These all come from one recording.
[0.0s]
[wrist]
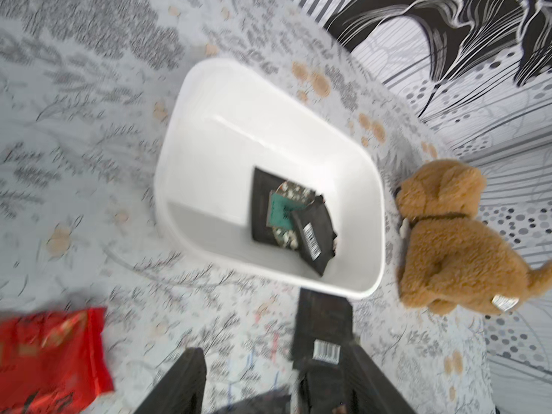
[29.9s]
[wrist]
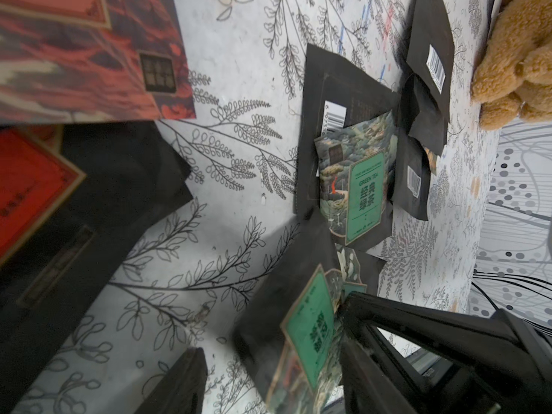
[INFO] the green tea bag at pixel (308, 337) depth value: 12.2 centimetres
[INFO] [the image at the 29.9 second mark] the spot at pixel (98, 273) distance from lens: 6.3 centimetres
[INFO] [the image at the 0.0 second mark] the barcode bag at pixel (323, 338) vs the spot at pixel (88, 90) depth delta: 7.4 centimetres
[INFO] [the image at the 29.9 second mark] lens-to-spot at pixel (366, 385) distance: 7.1 centimetres
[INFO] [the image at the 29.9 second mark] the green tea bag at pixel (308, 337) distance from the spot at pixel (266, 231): 5.3 centimetres
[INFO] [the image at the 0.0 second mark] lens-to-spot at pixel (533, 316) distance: 56.0 centimetres
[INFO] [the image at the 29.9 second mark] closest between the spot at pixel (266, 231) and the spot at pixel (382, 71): The spot at pixel (266, 231)
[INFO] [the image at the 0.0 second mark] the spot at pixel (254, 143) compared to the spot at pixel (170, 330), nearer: The spot at pixel (170, 330)
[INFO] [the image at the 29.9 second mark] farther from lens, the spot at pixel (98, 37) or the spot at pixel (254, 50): The spot at pixel (254, 50)
